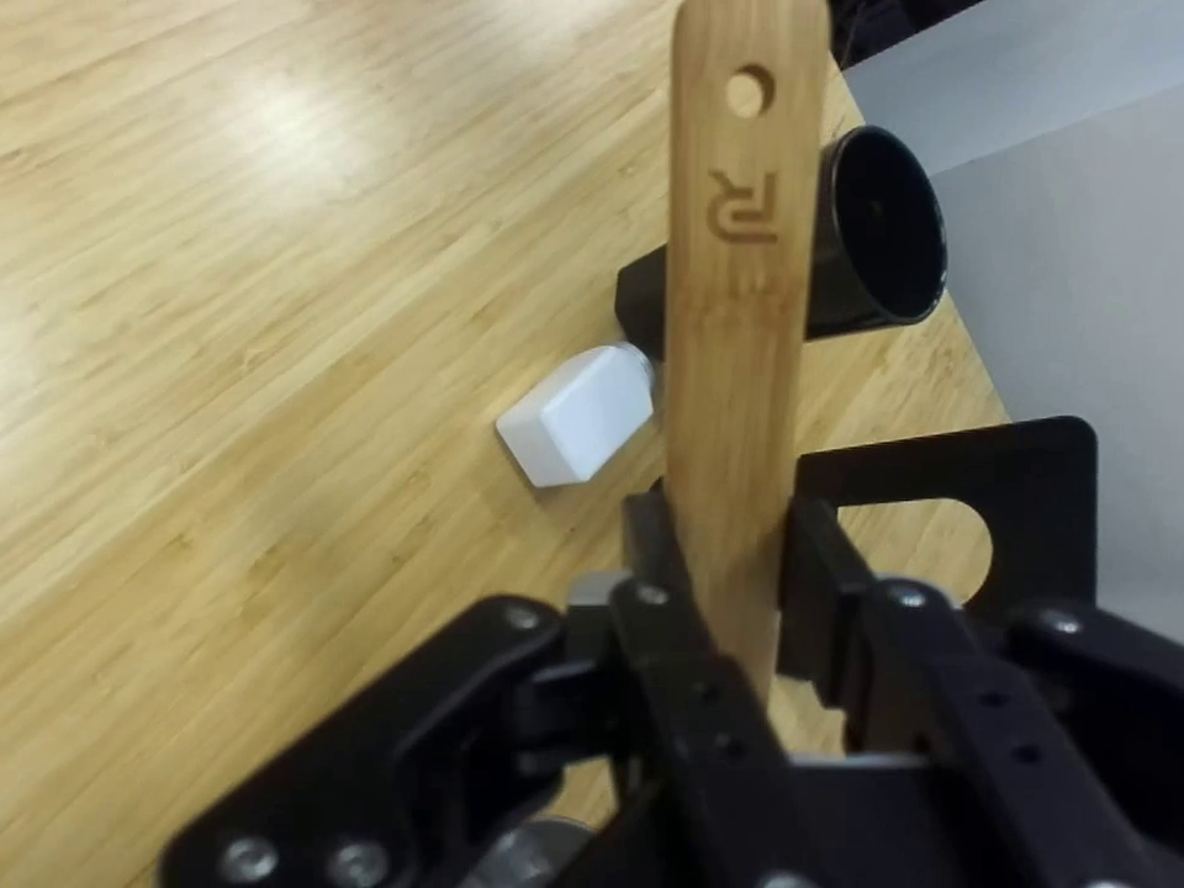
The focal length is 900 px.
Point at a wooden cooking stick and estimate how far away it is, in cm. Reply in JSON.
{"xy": [748, 41], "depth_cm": 13.9}
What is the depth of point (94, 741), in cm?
27.5
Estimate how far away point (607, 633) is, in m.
0.126
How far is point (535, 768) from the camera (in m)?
0.120
